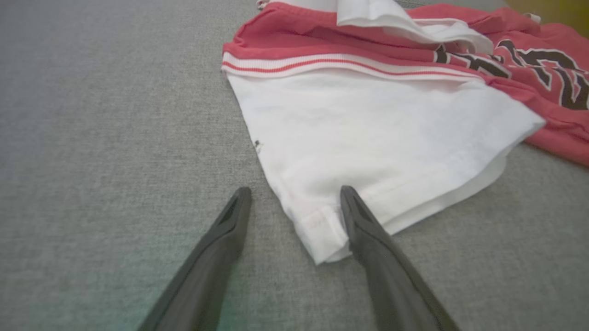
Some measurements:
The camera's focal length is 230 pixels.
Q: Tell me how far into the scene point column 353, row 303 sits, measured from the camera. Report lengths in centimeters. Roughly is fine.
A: 9
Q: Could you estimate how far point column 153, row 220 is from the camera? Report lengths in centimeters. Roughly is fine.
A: 9
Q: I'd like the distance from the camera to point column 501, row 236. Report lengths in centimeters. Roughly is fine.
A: 11
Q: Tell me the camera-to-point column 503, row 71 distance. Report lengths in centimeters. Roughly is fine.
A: 14
